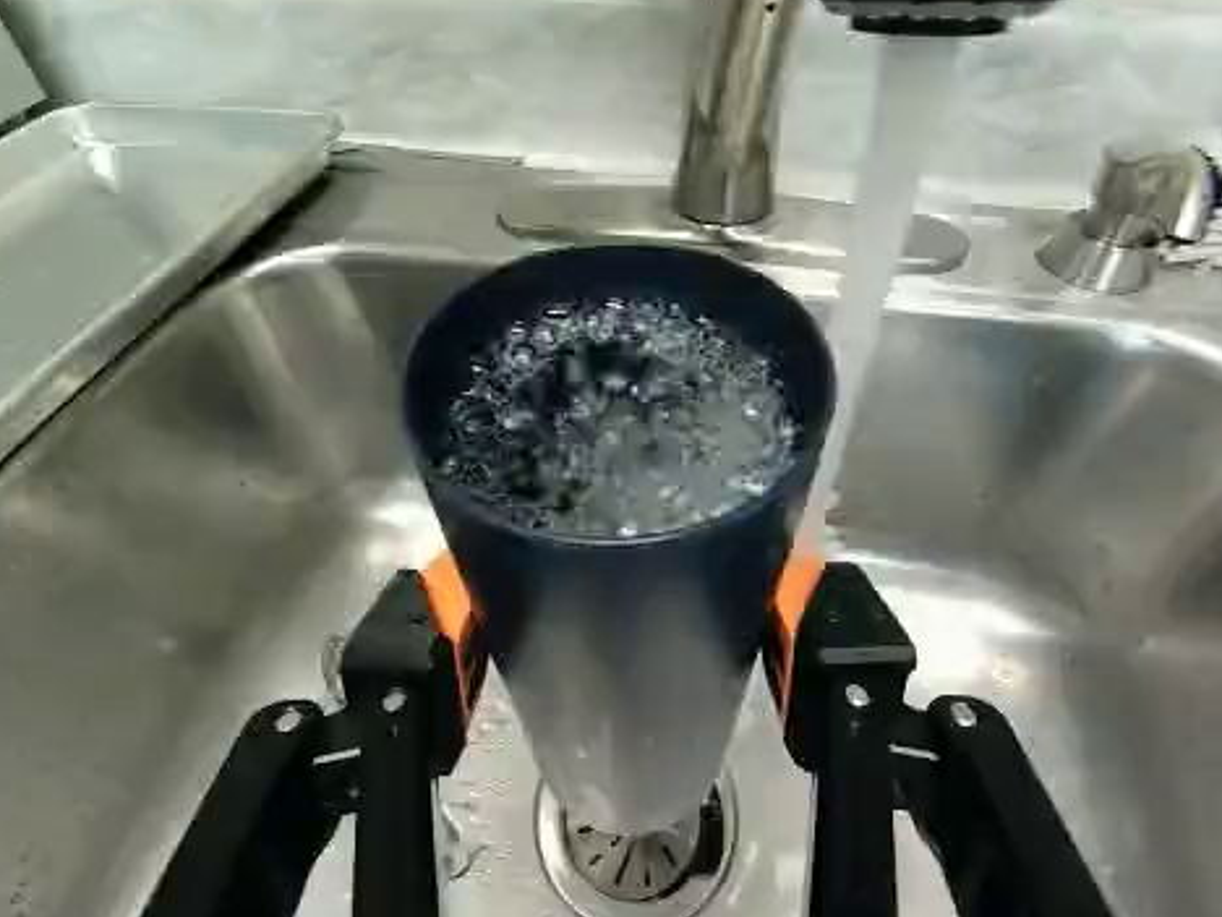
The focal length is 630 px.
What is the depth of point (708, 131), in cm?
29.6
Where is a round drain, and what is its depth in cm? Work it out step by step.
Location: (633, 884)
Endpoints: (543, 862), (733, 851)
Span in the image = √((733 − 543)² + (862 − 851)²) = 190 px
True span ≈ 10.4 cm
Distance from the camera = focal length × true span ÷ span in the image = 630 × 10.4 ÷ 190 = 34.5 cm
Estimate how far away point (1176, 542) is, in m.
0.313
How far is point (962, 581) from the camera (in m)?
0.402
